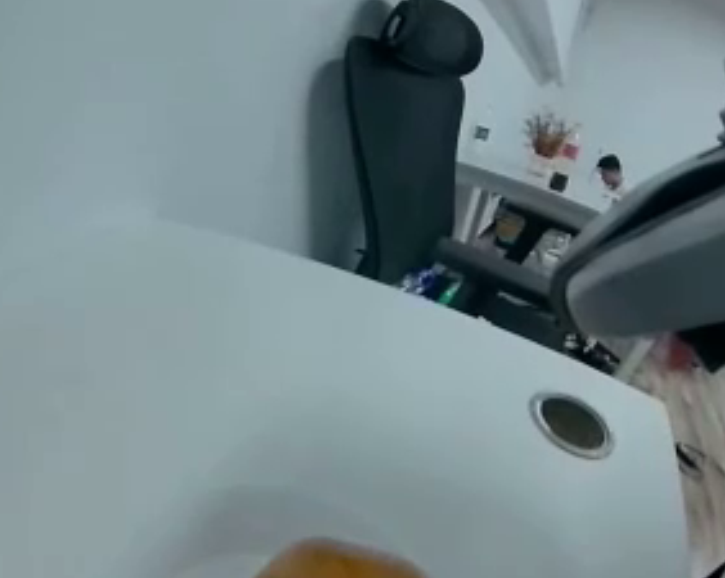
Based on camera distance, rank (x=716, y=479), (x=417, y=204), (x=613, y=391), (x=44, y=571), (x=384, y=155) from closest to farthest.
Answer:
(x=44, y=571) < (x=613, y=391) < (x=384, y=155) < (x=417, y=204) < (x=716, y=479)

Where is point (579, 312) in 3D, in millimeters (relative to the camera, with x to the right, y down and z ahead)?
(64, 4, 108)

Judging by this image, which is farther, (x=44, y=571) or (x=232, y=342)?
(x=232, y=342)

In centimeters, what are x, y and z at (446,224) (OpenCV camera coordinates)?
(22.7, -18.2, 110.6)

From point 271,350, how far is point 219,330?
46 millimetres

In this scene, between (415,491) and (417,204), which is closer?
(415,491)

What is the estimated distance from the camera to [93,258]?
362 millimetres

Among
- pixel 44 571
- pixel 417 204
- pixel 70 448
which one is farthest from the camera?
pixel 417 204

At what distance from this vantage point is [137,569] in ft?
0.383

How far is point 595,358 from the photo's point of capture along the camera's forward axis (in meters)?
1.296

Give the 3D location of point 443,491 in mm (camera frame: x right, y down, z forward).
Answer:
(42, 101, 175)

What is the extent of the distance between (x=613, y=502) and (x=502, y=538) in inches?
3.43

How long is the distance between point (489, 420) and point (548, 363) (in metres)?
0.105

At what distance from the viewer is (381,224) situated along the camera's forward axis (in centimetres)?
82.5

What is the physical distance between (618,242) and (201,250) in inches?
14.87

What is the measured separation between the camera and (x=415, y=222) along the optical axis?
0.955m

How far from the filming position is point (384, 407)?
227mm

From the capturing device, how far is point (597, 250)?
109 mm

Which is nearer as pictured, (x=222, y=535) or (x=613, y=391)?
(x=222, y=535)

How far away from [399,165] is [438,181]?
19.8cm

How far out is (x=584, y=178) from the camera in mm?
1300

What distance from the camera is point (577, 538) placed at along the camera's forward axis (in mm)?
157

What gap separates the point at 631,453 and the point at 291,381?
0.240 meters
